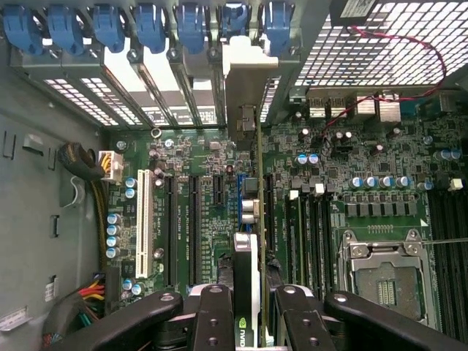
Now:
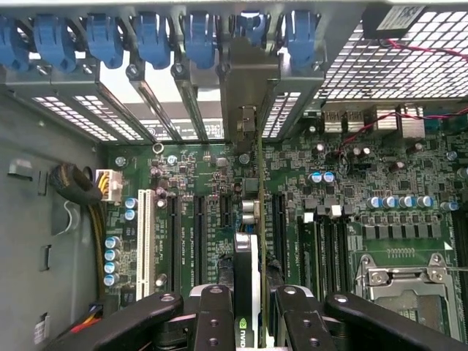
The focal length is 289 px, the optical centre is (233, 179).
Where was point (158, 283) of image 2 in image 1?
[156, 255]
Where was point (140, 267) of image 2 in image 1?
[139, 240]
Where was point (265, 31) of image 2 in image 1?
[247, 19]
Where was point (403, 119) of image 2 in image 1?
[381, 104]
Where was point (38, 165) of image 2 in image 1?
[48, 142]
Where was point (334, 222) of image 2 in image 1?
[318, 200]
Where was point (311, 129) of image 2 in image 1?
[297, 114]
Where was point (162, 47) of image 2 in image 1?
[158, 34]
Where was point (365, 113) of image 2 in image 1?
[348, 100]
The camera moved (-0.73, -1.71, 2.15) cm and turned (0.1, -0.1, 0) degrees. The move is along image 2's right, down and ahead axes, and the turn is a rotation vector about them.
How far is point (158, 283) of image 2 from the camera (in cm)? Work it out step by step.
Same point in image 1: (156, 255)
Lens distortion: small
Without the rotation = (156, 255) rotated by (-0.1, 0.1, 0) degrees = (157, 256)
Shift in y = 256 - 283 = -27 px
Pixels from centre = 256 - 179 = 77 px
Depth = (focal length * move down - pixels from centre * move ahead) / shift = (289 * (-1.71) - 77 * 2.15) / (-27) = (-494.19 - 165.55) / (-27) = -659.74 / (-27) = 24.4 cm
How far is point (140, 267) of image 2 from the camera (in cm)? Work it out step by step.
Same point in image 1: (139, 240)
Lens distortion: small
Without the rotation = (139, 240) rotated by (-0.1, 0.1, 0) degrees = (140, 240)
Shift in y = 240 - 267 = -27 px
Pixels from centre = 240 - 179 = 61 px
Depth = (focal length * move down - pixels from centre * move ahead) / shift = (289 * (-1.71) - 61 * 2.15) / (-27) = (-494.19 - 131.15) / (-27) = -625.34 / (-27) = 23.2 cm
